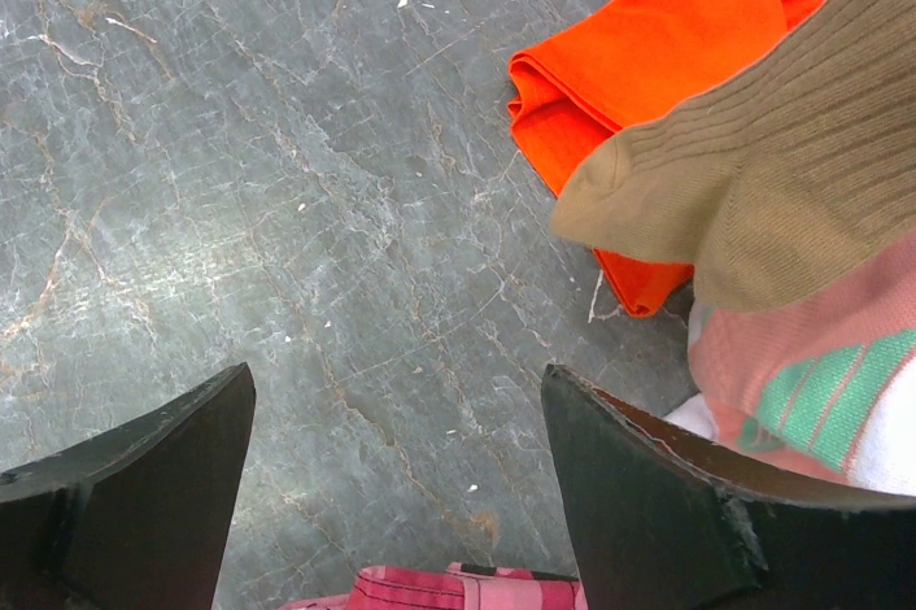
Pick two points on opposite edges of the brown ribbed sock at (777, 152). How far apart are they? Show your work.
Real size ≈ 6.8 cm
Edges: (731, 79), (851, 268)
Apparent size = √((851 − 731)² + (268 − 79)²) = 224 px
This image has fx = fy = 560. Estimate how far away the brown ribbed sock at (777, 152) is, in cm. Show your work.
Distance = focal length × real size / apparent size = 560 × 6.8 / 224 = 17.0 cm
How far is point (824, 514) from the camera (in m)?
0.05
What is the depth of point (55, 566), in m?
0.06
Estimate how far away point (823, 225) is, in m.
0.16
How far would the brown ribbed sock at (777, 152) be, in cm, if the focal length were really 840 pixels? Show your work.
Distance = focal length × real size / apparent size = 840 × 6.8 / 224 = 25.5 cm
